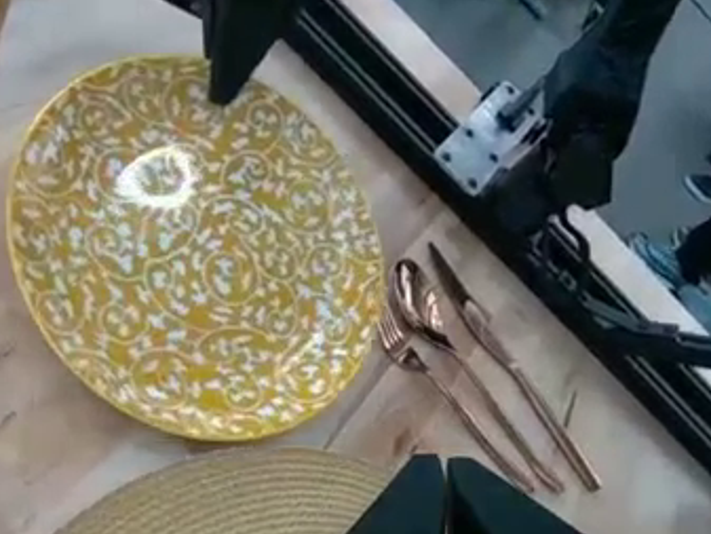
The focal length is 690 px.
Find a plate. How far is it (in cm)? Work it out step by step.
Pixel: (190, 229)
Endpoints: (50, 103), (339, 393)
Size in the image = √((339 - 50)² + (393 - 103)²) = 409 px
Actual size ≈ 22.2 cm
Depth = focal length · actual size / size in the image = 690 · 22.2 / 409 = 37.5 cm
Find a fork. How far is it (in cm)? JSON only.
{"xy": [397, 345], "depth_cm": 48.3}
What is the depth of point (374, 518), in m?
0.082
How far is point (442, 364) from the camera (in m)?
0.500
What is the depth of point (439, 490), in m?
0.092
